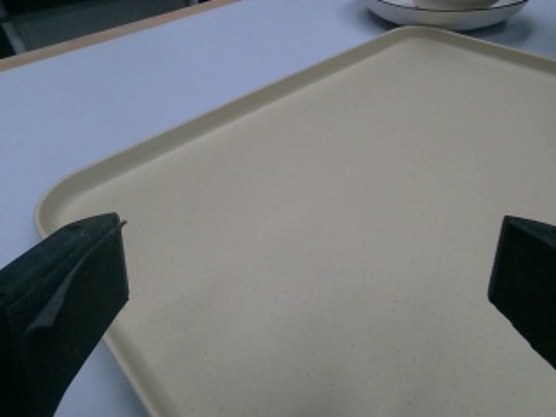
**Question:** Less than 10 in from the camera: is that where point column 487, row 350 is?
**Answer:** Yep.

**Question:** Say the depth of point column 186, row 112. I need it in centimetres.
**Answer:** Around 29.1 cm.

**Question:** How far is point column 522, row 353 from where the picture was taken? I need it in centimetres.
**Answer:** Around 15.2 cm.

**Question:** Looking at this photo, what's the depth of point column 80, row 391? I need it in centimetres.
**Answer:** Around 14.3 cm.

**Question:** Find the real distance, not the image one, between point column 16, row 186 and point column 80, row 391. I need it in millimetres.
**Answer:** Around 148 mm.

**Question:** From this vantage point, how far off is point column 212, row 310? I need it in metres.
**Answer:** Around 0.167 m.

